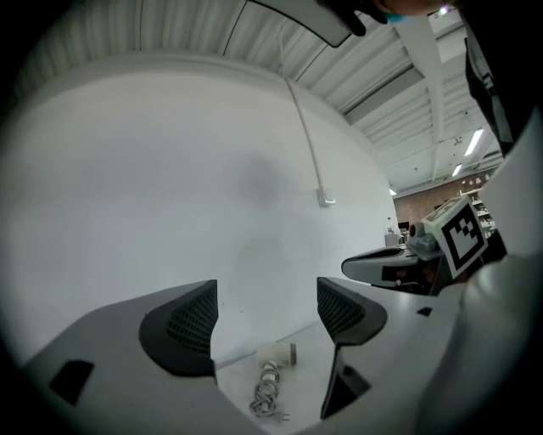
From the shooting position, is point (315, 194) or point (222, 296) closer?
point (222, 296)

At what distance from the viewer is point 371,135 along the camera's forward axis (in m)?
1.50

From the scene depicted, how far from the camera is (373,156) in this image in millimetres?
1412

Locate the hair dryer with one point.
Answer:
(278, 354)

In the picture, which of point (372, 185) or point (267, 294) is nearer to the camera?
point (267, 294)

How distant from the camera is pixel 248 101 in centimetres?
51.7

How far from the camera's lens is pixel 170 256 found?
28.8cm

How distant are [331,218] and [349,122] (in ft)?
4.80

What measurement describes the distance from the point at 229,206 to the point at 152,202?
0.23 m

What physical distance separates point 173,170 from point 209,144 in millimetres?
156

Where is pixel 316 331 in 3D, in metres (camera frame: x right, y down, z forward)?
(0.204, 0.522, 0.450)

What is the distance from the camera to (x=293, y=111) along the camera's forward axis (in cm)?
66.9

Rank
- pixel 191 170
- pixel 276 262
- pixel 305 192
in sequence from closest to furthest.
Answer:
pixel 191 170 < pixel 276 262 < pixel 305 192

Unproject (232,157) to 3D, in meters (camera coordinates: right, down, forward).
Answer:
(-0.141, -0.214, 0.425)

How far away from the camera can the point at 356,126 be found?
4.075ft

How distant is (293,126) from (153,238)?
31.94 inches

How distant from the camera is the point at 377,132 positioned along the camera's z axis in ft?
4.69

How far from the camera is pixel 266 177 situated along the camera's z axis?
1.562 feet
